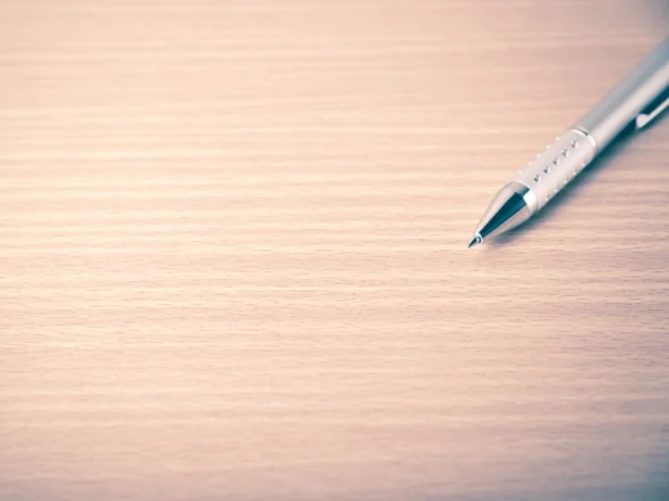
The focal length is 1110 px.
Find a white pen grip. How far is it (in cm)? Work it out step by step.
Position in the image: (557, 165)
Edge pixels: (531, 190), (590, 137)
Apparent span = √((590 - 531)² + (190 - 137)²) = 79 px
Real span ≈ 2.7 cm
Distance from the camera = focal length · real span / apparent span = 1110 · 2.7 / 79 = 37.9 cm
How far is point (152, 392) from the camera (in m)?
0.341
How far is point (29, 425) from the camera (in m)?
0.336
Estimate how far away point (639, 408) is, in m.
0.334
